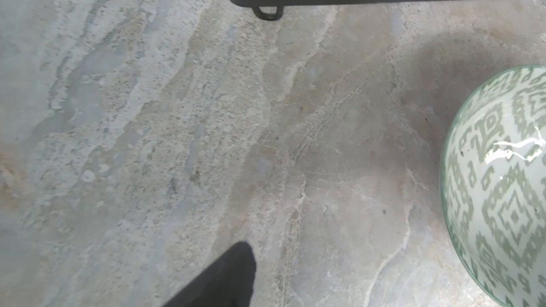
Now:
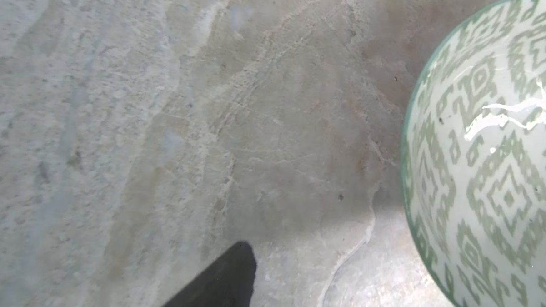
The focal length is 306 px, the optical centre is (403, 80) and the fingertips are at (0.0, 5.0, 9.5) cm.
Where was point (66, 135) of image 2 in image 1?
[190, 158]
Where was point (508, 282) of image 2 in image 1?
[515, 278]
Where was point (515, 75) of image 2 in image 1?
[518, 120]
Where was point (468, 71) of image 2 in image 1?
[482, 116]
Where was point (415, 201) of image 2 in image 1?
[449, 212]
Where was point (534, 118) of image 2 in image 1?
[533, 153]
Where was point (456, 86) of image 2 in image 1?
[473, 127]
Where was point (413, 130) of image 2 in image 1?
[447, 160]
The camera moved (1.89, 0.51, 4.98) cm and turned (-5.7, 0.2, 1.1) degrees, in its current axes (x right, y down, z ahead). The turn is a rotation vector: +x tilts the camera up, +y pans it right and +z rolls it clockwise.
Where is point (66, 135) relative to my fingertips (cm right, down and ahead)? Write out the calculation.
Same point in image 1: (190, 158)
Lens distortion: small
With the camera's turn undone = (190, 158) rotated by (5.7, -0.2, -1.1) degrees = (194, 130)
Shift in x = 194 - 66 = 128 px
Pixels from centre = 194 - 403 = -209 px
Depth = (focal length × move right - pixels from centre × move ahead) / shift = (306 × 1.89 - (-209) × 4.98) / 128 = (578.34 - (-1040.82)) / 128 = 1619.16 / 128 = 12.6 cm
Right of the camera ≈ -14.0 cm
Down from the camera ≈ 2.1 cm
From the fingertips = (right, down, depth) - fingertips = (-14.0, 2.1, 12.6) - (0.0, 5.0, 9.5) = (-14.0, -2.9, 3.1) cm
Is that point where the fingertips would close? no
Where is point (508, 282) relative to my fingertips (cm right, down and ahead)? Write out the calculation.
Same point in image 1: (515, 278)
Lens distortion: small
With the camera's turn undone = (515, 278) rotated by (5.7, -0.2, -1.1) degrees = (511, 235)
Shift in y = 235 - 282 = -47 px
Pixels from centre = 235 - 80 = 155 px
Depth = (focal length × move down - pixels from centre × move ahead) / shift = (306 × 0.51 - 155 × 4.98) / (-47) = (156.06 - 771.9) / (-47) = -615.84 / (-47) = 13.1 cm
Right of the camera ≈ 4.5 cm
Down from the camera ≈ 8.1 cm
From the fingertips = (right, down, depth) - fingertips = (4.5, 8.1, 13.1) - (0.0, 5.0, 9.5) = (4.5, 3.1, 3.6) cm
Is that point where the fingertips would close? no
